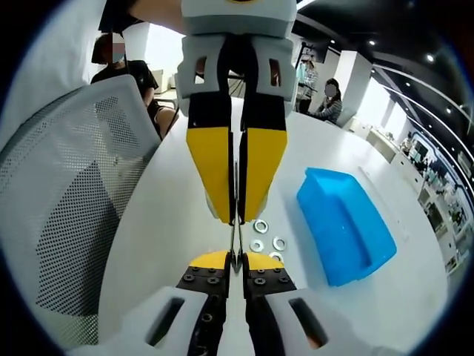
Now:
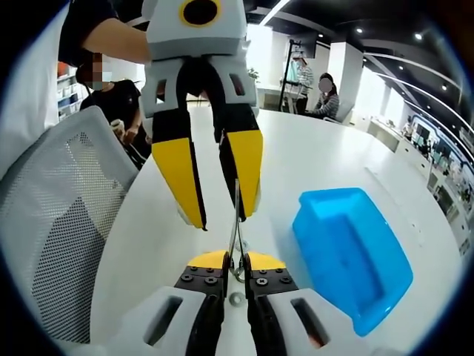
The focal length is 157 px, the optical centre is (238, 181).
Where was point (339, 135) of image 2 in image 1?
[340, 137]
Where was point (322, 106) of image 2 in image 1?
[324, 109]
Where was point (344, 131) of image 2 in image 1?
[345, 135]
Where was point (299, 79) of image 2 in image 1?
[305, 81]
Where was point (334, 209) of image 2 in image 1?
[331, 189]
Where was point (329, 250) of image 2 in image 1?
[330, 209]
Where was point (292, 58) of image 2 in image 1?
[301, 60]
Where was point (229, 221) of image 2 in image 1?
hidden
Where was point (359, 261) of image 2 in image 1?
[351, 234]
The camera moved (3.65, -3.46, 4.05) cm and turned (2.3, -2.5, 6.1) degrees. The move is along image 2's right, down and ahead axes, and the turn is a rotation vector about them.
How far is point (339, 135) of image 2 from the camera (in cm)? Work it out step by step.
In image 1: (340, 137)
Lens distortion: too large to triangulate
Depth ≈ 54.4 cm
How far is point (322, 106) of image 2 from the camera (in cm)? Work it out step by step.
In image 1: (324, 109)
Lens distortion: too large to triangulate
Depth ≈ 166.1 cm
